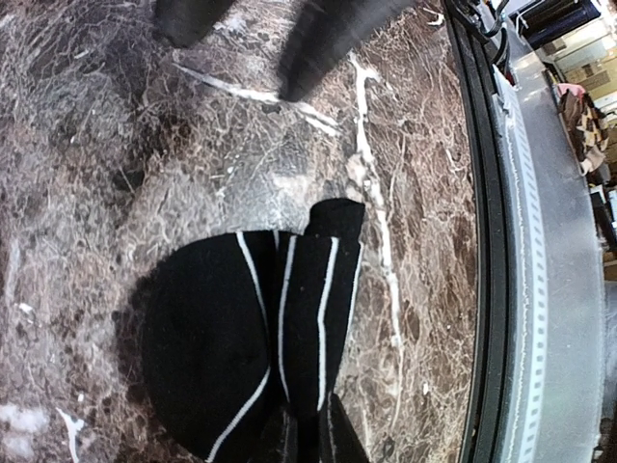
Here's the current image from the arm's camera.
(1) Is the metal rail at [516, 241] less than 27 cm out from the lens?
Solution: Yes
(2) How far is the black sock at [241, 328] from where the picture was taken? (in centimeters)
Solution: 8.6 cm
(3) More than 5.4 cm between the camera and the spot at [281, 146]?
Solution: Yes
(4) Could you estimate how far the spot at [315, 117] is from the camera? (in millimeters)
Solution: 134 mm
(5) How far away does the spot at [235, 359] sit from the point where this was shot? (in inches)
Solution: 3.3 in
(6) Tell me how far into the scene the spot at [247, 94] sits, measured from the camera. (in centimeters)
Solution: 11.8 cm
